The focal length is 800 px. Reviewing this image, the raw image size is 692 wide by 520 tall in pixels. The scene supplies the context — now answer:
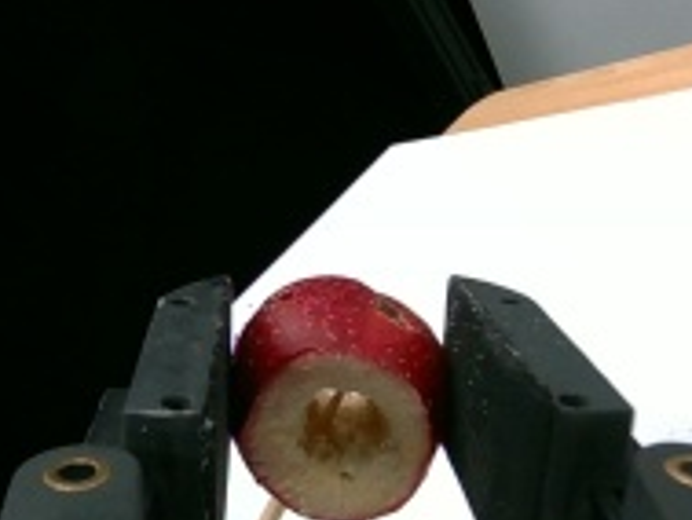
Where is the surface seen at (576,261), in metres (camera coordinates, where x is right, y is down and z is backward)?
(0.097, 0.001, -0.349)

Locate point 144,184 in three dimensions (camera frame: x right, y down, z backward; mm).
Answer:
(-346, -127, -1342)

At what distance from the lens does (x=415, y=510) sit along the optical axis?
27.4 cm

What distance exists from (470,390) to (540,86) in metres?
0.524

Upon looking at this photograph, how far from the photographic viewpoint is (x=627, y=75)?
51.2cm

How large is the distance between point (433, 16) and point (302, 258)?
1084 mm

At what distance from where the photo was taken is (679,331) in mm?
279

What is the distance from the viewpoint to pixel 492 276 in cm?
37.8

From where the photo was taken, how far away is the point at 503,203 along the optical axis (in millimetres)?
437

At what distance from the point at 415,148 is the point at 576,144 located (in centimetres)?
16.5

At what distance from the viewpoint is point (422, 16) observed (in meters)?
1.494

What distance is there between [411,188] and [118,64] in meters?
0.928

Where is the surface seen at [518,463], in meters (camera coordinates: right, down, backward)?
(0.017, 0.020, -0.080)

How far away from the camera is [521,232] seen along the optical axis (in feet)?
1.302

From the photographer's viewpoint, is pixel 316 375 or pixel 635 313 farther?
pixel 635 313

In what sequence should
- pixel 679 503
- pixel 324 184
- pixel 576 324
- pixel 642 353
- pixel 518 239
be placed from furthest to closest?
pixel 324 184, pixel 518 239, pixel 576 324, pixel 642 353, pixel 679 503

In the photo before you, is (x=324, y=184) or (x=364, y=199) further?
(x=324, y=184)

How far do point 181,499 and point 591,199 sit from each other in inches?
13.49

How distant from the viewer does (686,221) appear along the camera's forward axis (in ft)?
1.076

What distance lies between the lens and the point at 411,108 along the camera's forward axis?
5.405ft

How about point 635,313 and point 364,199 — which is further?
point 364,199

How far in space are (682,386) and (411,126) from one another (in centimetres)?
142.5

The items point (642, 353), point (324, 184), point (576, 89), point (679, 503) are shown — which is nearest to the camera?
point (679, 503)
